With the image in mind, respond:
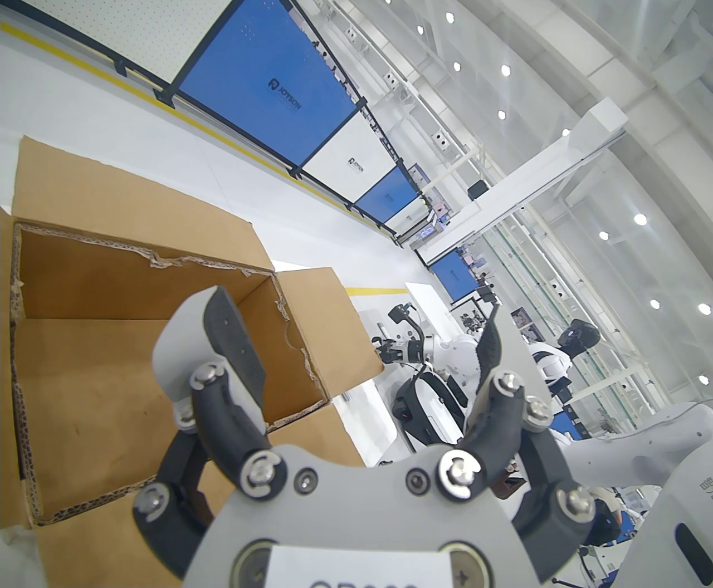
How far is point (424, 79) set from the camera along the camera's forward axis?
6.120m

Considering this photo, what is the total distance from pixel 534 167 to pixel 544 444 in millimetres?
5882

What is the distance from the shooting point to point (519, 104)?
5206 millimetres

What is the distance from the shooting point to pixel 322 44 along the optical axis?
2.055m

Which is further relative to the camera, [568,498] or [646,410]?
[646,410]

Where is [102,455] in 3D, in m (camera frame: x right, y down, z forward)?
(-0.287, 0.178, 0.272)

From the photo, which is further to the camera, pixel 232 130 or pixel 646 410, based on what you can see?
pixel 646 410

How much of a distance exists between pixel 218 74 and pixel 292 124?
2.517 feet

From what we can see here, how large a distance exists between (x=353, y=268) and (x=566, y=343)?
84.38 inches

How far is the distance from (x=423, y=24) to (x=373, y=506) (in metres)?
8.077

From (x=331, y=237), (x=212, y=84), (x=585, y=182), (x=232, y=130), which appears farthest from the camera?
(x=585, y=182)

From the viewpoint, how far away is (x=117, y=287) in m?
0.312

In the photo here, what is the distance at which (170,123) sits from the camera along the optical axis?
5.764 feet

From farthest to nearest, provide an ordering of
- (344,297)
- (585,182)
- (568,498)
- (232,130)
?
(585,182)
(232,130)
(344,297)
(568,498)

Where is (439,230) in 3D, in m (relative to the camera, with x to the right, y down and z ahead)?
(1.765, -1.421, 5.926)

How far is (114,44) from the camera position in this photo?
56.98 inches

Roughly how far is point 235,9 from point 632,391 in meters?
9.116

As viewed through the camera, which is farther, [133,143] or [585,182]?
[585,182]

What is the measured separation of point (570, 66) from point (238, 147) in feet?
17.505

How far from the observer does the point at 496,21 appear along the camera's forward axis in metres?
4.481

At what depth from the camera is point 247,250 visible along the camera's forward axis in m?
0.432

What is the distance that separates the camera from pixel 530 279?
6596 millimetres

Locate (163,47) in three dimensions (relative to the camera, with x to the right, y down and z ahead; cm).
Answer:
(-130.7, -163.1, 160.0)
